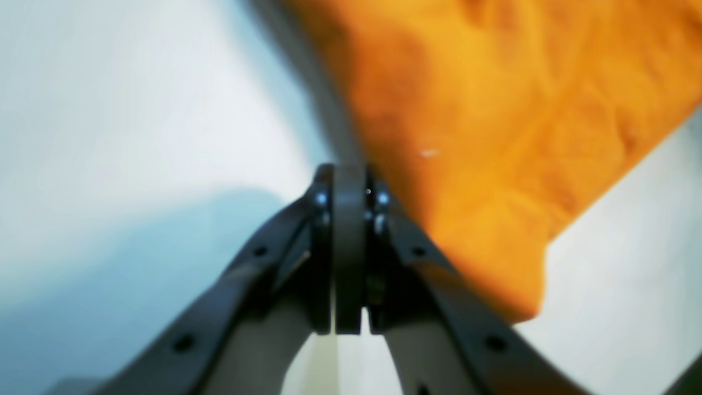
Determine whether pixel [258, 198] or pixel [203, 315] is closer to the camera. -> pixel [203, 315]
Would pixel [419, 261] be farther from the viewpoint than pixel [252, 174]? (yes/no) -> no
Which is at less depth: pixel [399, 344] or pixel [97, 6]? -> pixel [399, 344]
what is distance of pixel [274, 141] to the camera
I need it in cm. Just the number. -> 13.9
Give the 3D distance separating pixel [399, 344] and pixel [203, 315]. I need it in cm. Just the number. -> 4.5
